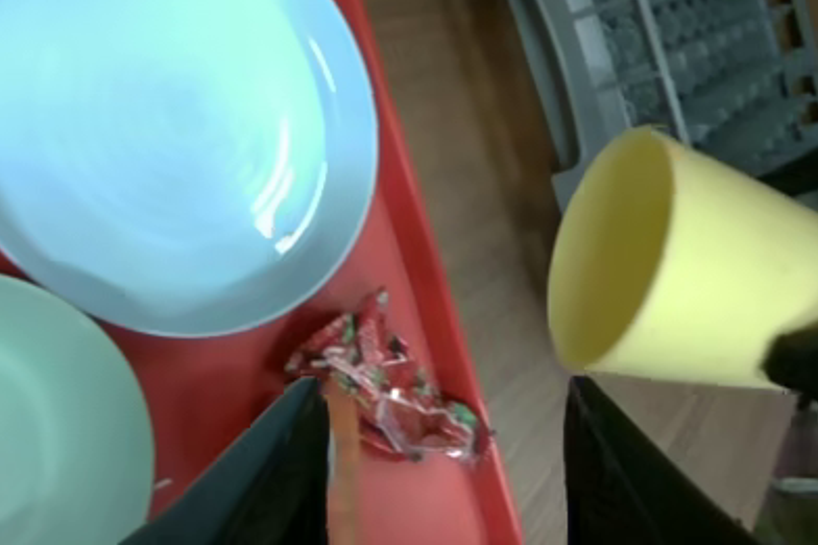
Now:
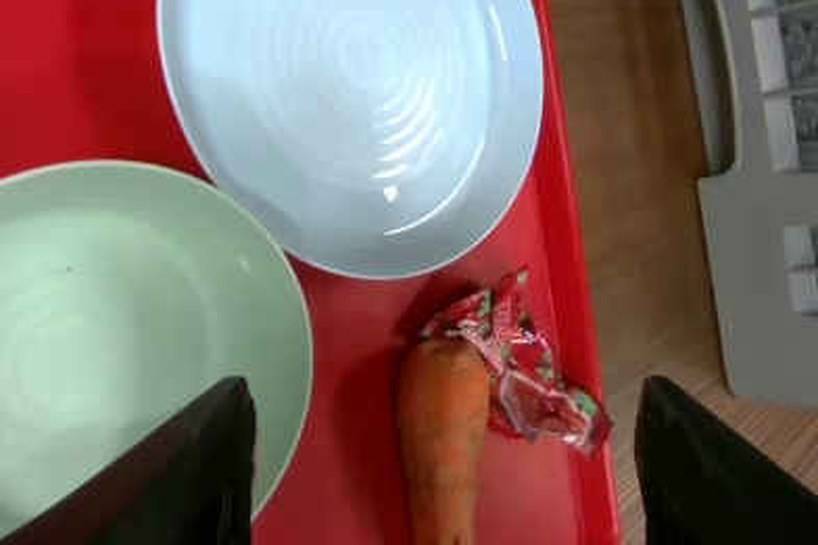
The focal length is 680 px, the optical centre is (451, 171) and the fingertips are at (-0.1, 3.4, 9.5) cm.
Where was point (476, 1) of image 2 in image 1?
[296, 37]
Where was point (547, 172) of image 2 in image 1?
[394, 193]
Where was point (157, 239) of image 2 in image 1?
out of view
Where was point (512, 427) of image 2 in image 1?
[392, 449]
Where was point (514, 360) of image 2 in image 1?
[388, 382]
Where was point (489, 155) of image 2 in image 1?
[330, 189]
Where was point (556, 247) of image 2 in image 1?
[414, 263]
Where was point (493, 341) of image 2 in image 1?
[364, 367]
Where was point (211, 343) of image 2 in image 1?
[46, 445]
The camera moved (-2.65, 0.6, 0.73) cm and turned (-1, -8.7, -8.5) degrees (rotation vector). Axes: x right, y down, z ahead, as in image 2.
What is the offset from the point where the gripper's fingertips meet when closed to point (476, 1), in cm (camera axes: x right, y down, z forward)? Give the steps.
Same point in image 1: (296, 37)
Lens distortion: small
With the camera's turn undone = (296, 37) rotated by (1, 8.7, 8.5) degrees = (423, 14)
Parallax in x = 423 - 476 = -53 px
Pixels from centre = 423 - 451 = -28 px
Depth = (focal length * move right - pixels from centre * move ahead) / parallax = (680 * (-2.65) - (-28) * 0.73) / (-53) = (-1802 - (-20.44)) / (-53) = -1781.56 / (-53) = 33.6 cm
Right of the camera = (x - centre x) * depth / focal length = (476 - 451) * 33.6 / 680 = 1.2 cm
Down from the camera = (y - centre y) * depth / focal length = (1 - 171) * 33.6 / 680 = -8.4 cm
Offset = (right, down, depth) - fingertips = (1.2, -8.4, 33.6) - (-0.1, 3.4, 9.5) = (1.3, -11.8, 24.1) cm
Between the fingers? no
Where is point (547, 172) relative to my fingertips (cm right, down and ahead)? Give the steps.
Same point in image 1: (394, 193)
Lens distortion: small
With the camera's turn undone = (394, 193) rotated by (1, 8.7, 8.5) degrees = (495, 180)
Parallax in x = 495 - 547 = -52 px
Pixels from centre = 495 - 451 = 44 px
Depth = (focal length * move right - pixels from centre * move ahead) / parallax = (680 * (-2.65) - 44 * 0.73) / (-52) = (-1802 - 32.12) / (-52) = -1834.12 / (-52) = 35.3 cm
Right of the camera = (x - centre x) * depth / focal length = (547 - 451) * 35.3 / 680 = 5.0 cm
Down from the camera = (y - centre y) * depth / focal length = (172 - 171) * 35.3 / 680 = 0.1 cm
Offset = (right, down, depth) - fingertips = (5.0, 0.1, 35.3) - (-0.1, 3.4, 9.5) = (5.1, -3.3, 25.8) cm
Between the fingers? no
